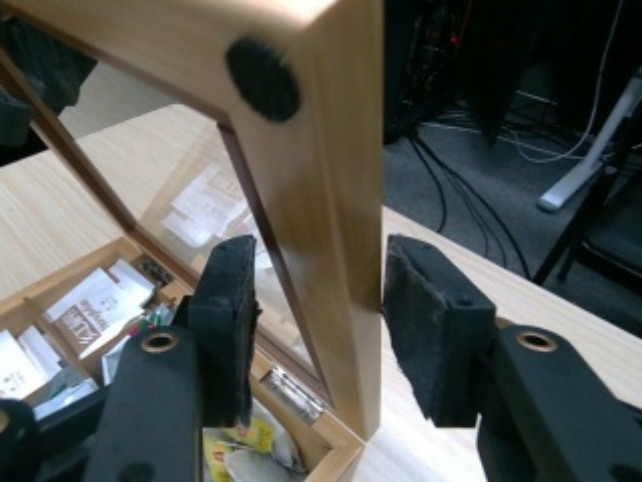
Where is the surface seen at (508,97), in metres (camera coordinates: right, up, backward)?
(0.631, 0.486, -1.533)

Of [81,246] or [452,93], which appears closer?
[81,246]

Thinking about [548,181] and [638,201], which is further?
[548,181]

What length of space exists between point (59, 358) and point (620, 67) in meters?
2.059

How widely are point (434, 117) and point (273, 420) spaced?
6.497 ft

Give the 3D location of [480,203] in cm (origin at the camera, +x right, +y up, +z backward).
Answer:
(56.1, 13.2, -160.1)

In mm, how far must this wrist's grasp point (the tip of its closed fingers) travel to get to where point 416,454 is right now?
244

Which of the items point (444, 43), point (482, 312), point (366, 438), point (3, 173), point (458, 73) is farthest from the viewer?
point (458, 73)

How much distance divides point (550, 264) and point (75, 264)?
3.076 ft

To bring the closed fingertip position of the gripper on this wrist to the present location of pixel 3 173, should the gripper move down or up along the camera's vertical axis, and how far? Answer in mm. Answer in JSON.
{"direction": "up", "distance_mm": 87}

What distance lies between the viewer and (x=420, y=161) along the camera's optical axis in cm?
176.7

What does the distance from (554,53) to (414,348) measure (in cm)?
218.1

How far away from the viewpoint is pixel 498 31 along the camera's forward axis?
5.438 ft

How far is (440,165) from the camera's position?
5.763ft

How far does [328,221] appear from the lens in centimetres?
6.7

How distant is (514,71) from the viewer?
1494 mm

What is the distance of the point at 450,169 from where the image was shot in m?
1.739

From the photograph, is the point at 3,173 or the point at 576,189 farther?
the point at 576,189

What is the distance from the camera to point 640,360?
15.08 inches

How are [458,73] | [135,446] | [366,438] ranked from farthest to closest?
1. [458,73]
2. [366,438]
3. [135,446]

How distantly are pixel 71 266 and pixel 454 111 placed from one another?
2.039m

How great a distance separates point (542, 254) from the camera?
1.430 m

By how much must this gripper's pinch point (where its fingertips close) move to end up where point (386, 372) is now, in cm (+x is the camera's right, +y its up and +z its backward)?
(5.2, -9.6, -23.4)

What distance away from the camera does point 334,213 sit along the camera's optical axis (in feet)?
0.215

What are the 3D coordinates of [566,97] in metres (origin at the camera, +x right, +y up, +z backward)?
(1.031, 0.606, -1.929)

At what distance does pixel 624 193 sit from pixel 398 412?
87.5 cm

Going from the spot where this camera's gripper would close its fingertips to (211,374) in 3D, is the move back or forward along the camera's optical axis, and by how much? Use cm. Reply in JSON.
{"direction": "back", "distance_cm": 4.6}
